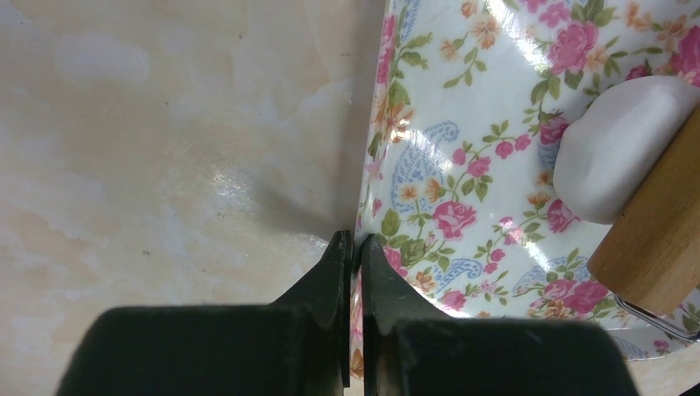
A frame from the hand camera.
Q: Suppose the gripper picks items starting from the bottom of the frame and working up. Which of the white dough or the wooden rolling pin does it pick first?
A: the white dough
B: the wooden rolling pin
A: B: the wooden rolling pin
Q: If a tag for the gripper must sit beside it facing the wooden rolling pin, should it go on the gripper's right or left side?
A: left
B: right
A: B: right
Q: From the camera's view, which side of the white dough, right or left, is farther from the gripper?
A: right
B: left
A: A: right
Q: If you convert top-origin pixel y to y-up coordinates using y' = height - y, which has the larger y', the wooden rolling pin or the white dough?
A: the white dough
B: the wooden rolling pin
A: A: the white dough
